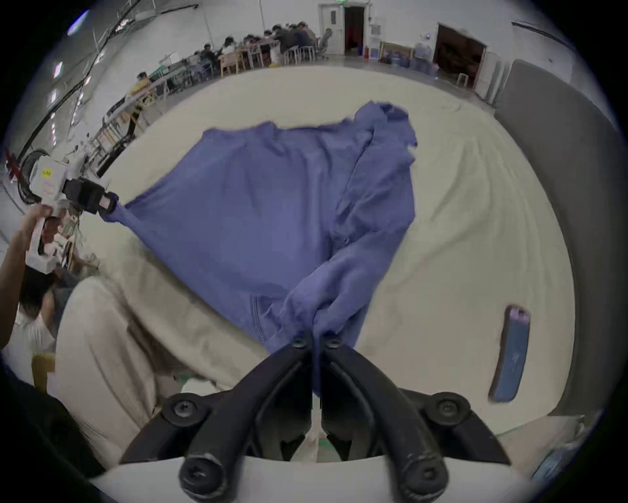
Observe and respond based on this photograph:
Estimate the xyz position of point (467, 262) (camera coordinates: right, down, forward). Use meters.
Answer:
(0.259, 0.017, 0.243)

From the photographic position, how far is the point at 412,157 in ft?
1.035

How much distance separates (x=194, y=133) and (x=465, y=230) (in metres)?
0.761

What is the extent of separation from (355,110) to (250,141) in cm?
29.8

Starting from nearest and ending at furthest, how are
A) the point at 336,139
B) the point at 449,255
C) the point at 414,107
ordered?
the point at 449,255, the point at 336,139, the point at 414,107

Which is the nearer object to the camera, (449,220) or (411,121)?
(449,220)

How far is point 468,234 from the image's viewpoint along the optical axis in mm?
253

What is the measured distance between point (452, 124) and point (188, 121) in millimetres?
972

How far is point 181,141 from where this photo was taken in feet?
1.393

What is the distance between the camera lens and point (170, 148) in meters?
0.420

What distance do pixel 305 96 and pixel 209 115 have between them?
0.361 m

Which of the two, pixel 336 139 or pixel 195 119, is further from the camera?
pixel 195 119

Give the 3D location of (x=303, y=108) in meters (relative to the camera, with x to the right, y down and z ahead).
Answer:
(-0.031, -0.408, 0.429)

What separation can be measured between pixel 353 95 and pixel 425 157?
37.5cm

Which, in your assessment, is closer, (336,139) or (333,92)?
(336,139)

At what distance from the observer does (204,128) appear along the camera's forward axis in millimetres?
439

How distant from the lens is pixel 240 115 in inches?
17.59

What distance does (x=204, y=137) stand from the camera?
402 millimetres

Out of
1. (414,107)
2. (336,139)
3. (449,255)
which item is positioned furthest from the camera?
(414,107)

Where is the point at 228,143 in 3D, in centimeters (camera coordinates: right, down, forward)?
(-21.3, -27.0, 38.0)

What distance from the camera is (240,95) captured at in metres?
0.566

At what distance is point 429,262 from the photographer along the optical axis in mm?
252

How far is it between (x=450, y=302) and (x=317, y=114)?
51.7 centimetres
